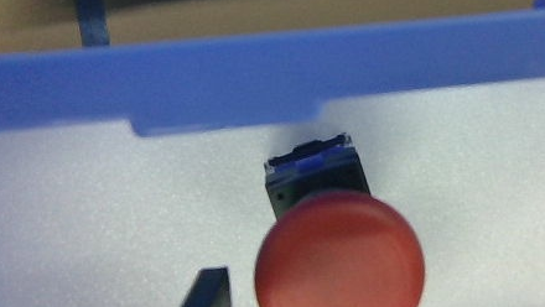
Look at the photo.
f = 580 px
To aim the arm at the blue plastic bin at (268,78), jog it 25 mm left and 64 mm up.
